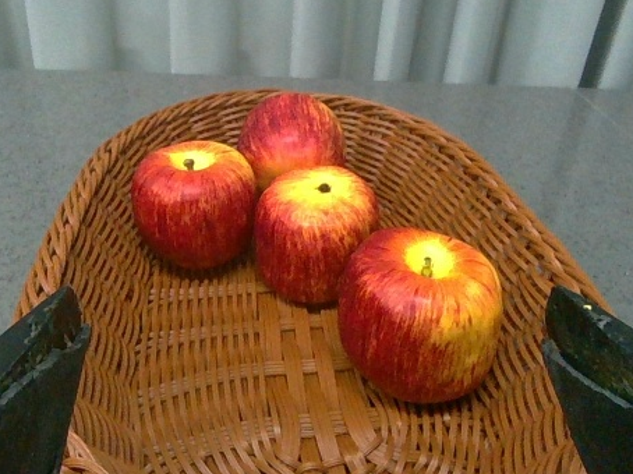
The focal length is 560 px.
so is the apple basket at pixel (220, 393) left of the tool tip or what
yep
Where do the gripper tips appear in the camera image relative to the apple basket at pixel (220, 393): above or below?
above
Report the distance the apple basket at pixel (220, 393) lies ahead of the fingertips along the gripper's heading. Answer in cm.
9.1
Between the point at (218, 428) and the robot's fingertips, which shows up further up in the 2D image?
the robot's fingertips
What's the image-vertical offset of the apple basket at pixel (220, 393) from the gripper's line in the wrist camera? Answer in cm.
14.0 down
